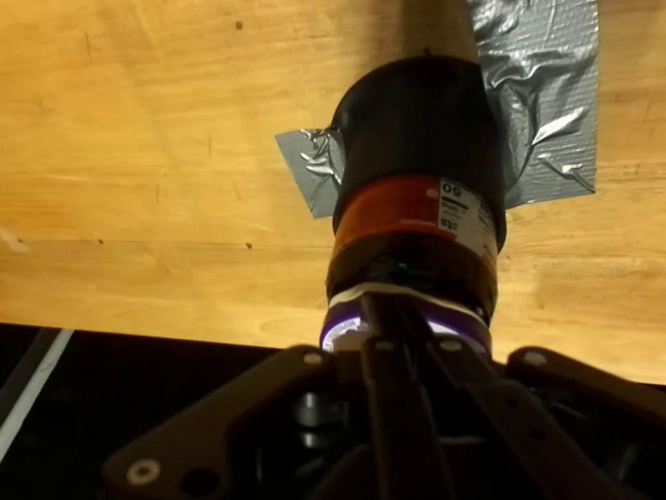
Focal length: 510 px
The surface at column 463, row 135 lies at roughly twenty-four centimetres from the camera.
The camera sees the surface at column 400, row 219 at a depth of twenty centimetres.
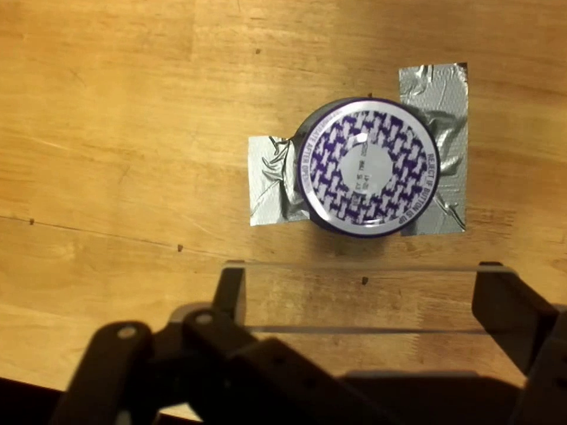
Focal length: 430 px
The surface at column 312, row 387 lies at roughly eight centimetres from the camera.
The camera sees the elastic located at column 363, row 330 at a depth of thirty-five centimetres.
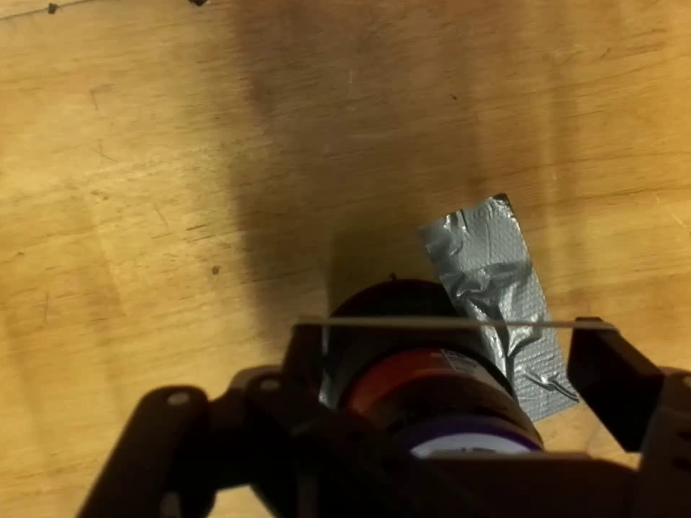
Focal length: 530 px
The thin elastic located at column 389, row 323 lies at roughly twenty-three centimetres from the camera.
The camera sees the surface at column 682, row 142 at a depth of twenty-six centimetres.
